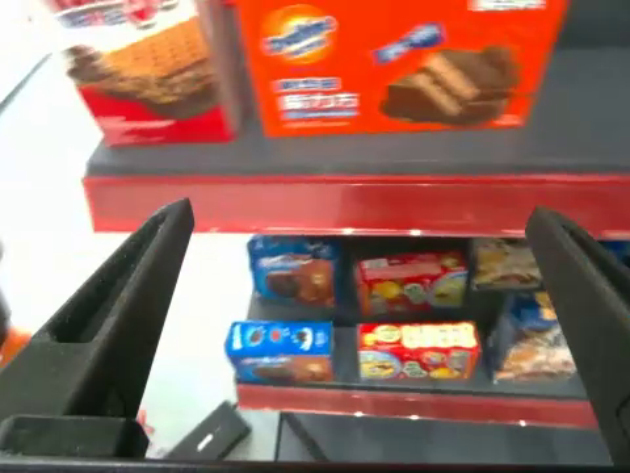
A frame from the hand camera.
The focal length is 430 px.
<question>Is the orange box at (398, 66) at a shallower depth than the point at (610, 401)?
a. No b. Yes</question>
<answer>a. No</answer>
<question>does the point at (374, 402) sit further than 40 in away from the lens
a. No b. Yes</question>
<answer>a. No</answer>
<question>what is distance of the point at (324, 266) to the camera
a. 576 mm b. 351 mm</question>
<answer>a. 576 mm</answer>
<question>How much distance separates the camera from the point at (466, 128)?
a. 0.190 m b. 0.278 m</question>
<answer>b. 0.278 m</answer>
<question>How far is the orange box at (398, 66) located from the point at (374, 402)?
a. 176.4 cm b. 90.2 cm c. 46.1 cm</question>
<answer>c. 46.1 cm</answer>
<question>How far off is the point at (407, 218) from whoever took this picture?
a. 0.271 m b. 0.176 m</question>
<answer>a. 0.271 m</answer>
